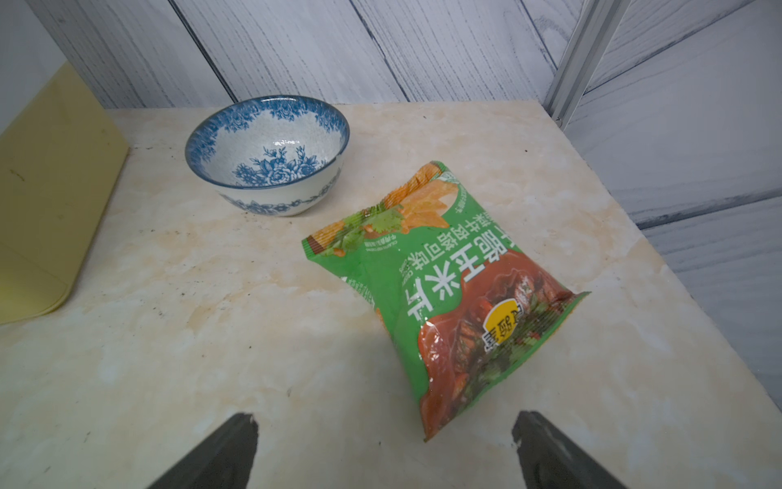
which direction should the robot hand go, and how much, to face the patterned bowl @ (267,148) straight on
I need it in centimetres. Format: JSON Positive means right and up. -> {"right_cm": -11.1, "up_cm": 6.0}
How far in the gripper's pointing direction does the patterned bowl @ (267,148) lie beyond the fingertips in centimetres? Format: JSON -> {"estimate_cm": 20.1}
